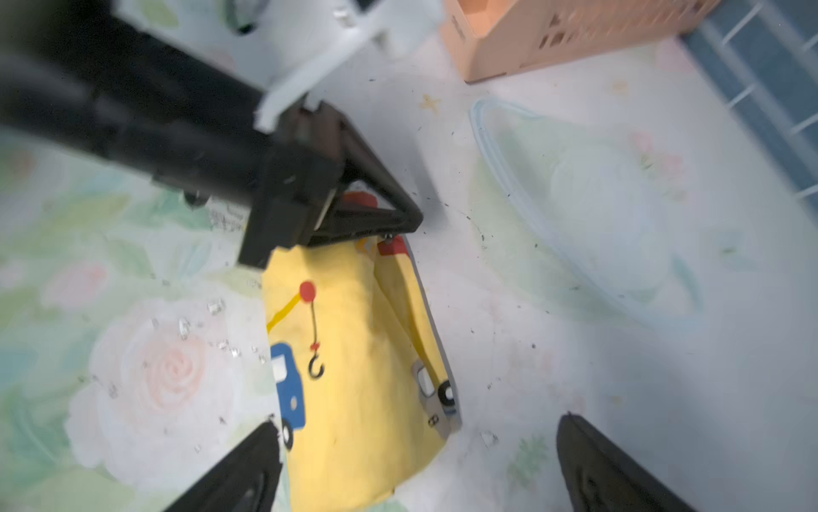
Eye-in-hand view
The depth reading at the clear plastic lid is 0.295m.
